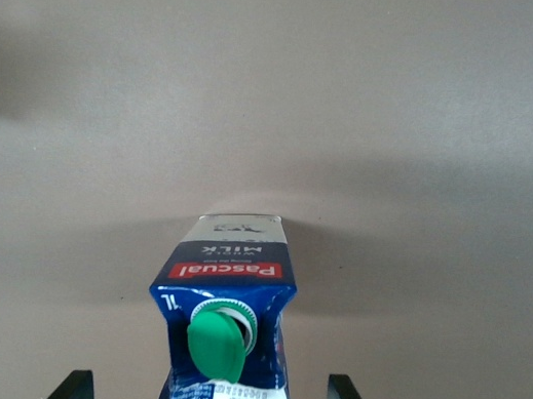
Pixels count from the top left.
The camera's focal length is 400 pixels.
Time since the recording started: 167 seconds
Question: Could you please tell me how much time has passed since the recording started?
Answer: 167 seconds

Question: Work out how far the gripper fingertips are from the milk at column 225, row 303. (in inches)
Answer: 1.7 inches away.

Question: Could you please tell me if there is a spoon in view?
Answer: No, there is no spoon in view.

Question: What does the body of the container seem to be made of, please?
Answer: Coated cardboard

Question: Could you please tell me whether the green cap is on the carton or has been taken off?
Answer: The green cap is on the carton.

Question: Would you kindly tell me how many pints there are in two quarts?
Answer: There are four pints in two quarts.

